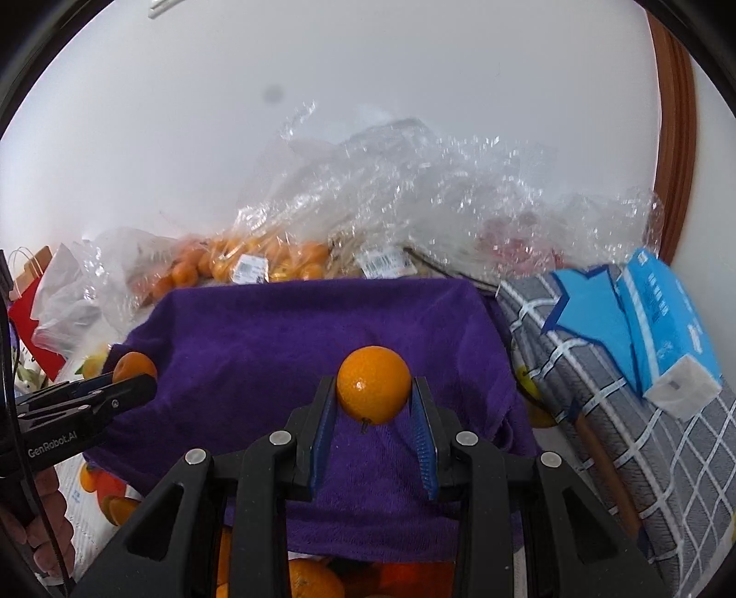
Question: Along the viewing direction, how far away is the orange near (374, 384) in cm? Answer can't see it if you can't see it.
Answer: 10.9 centimeters

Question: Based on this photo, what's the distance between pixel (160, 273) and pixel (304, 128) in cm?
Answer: 27.0 centimeters

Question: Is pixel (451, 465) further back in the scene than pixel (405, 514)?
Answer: no

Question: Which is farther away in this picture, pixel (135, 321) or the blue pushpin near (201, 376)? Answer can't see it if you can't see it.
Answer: can't see it

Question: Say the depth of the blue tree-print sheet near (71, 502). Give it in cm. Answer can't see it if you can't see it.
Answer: can't see it

